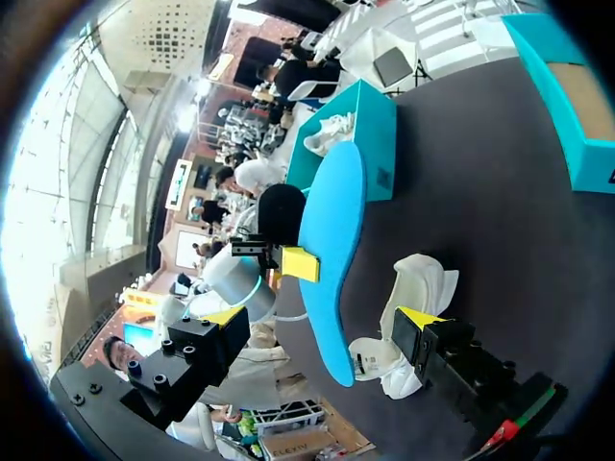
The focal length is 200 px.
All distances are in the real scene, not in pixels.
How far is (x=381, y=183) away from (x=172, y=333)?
0.451 m

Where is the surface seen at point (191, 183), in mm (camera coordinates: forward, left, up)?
(5446, 4213, 1705)

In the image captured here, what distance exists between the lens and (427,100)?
0.377 meters

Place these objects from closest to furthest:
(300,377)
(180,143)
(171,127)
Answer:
(300,377)
(171,127)
(180,143)

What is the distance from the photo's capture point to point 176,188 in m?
5.274

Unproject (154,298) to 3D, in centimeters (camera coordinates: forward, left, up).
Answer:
(329.9, 383.6, -141.9)

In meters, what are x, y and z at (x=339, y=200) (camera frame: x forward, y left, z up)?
(0.158, -0.014, 0.029)

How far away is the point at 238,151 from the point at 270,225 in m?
5.288

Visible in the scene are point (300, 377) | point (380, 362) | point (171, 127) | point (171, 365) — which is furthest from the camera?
point (171, 127)

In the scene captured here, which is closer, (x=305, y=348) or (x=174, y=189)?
(x=305, y=348)

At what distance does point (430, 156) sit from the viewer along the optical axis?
1.227 ft

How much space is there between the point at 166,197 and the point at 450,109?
23.825 ft

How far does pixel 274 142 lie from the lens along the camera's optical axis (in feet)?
13.702

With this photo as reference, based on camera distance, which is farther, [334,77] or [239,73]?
[239,73]

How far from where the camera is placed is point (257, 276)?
16.00 inches

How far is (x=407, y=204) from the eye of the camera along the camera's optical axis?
1.370ft

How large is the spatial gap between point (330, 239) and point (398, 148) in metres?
0.420

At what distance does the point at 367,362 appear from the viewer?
264 mm

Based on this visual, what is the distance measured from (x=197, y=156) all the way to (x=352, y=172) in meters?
7.096

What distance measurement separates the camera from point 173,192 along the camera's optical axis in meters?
5.243

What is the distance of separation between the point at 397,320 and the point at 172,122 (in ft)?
23.064

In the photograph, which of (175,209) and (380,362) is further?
(175,209)

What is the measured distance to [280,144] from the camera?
4274 mm
